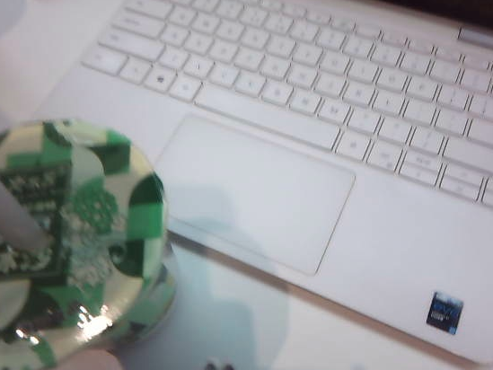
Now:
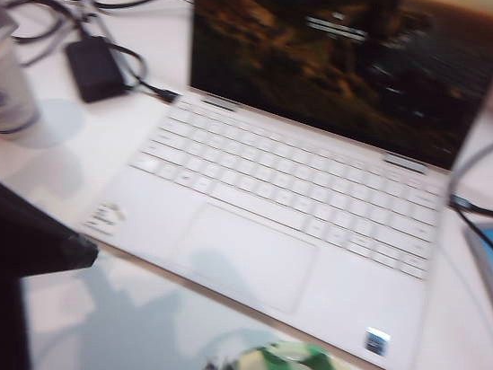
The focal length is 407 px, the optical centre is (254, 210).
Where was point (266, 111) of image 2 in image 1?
out of view
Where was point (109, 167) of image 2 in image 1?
[56, 69]
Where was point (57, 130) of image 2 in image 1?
out of view
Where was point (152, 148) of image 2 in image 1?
[114, 38]
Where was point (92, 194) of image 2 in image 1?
[34, 108]
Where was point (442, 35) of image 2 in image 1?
out of view
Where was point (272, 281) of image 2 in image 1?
[286, 227]
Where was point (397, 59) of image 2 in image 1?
out of view
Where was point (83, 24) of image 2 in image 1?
out of view
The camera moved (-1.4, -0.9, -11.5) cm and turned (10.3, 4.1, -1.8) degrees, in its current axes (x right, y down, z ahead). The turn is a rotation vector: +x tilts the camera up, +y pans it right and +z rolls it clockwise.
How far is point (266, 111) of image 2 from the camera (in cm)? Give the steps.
Same point in image 1: out of view, so can't triangulate
Estimated depth ≈ 44.6 cm
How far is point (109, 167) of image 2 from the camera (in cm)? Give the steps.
Same point in image 1: (56, 69)
Lens distortion: small
With the camera's turn undone = (56, 69) rotated by (-10.3, -4.1, 1.8) degrees = (32, 137)
Shift in x = 32 - 109 = -77 px
Pixels from centre = 32 - 254 = -222 px
Depth = (focal length * move right - pixels from centre * move ahead) / shift = (407 * (-1.4) - (-222) * (-11.5)) / (-77) = (-569.8 - 2553) / (-77) = -3122.8 / (-77) = 40.6 cm
